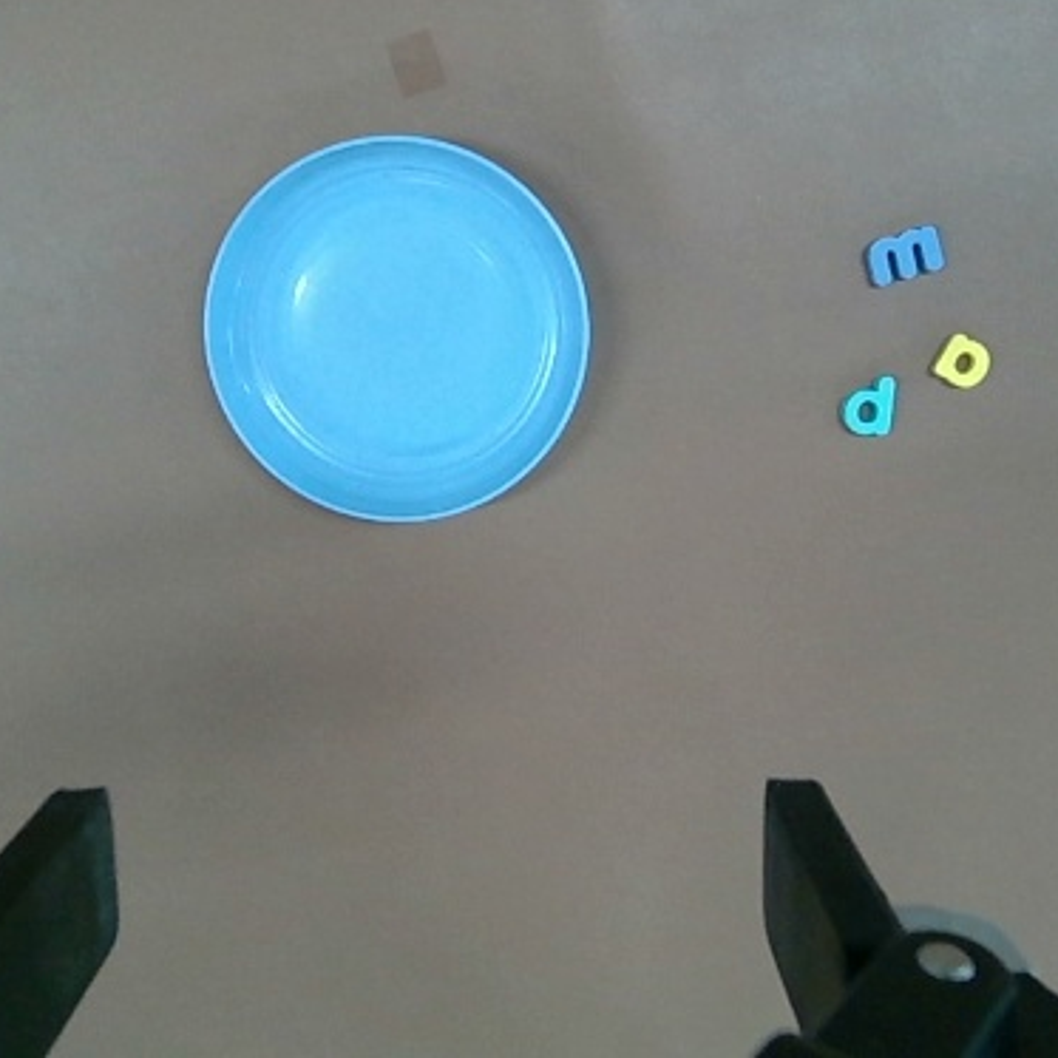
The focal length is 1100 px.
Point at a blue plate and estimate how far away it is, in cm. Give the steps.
Position in the image: (395, 313)
Edges: (205, 329), (588, 329)
Size in the image = 588 − 205 = 383 px
Physical size ≈ 19.6 cm
Distance = focal length × physical size / size in the image = 1100 × 19.6 / 383 = 56.3 cm
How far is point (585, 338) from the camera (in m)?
0.561
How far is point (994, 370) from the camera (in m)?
0.578
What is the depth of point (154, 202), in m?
0.579
